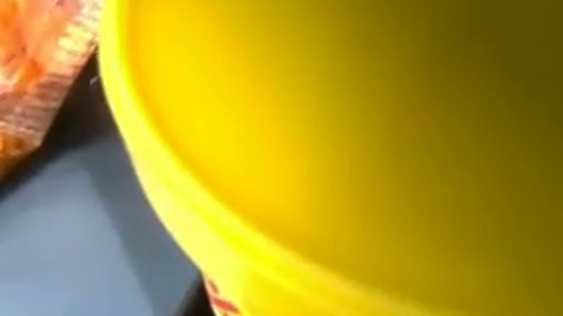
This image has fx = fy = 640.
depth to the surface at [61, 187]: 33.4 cm
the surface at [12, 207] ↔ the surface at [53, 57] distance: 8.1 cm
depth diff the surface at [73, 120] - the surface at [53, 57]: 6.7 cm
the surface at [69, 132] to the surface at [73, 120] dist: 0.9 cm
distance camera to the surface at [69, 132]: 35.8 cm
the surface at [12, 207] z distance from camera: 33.1 cm
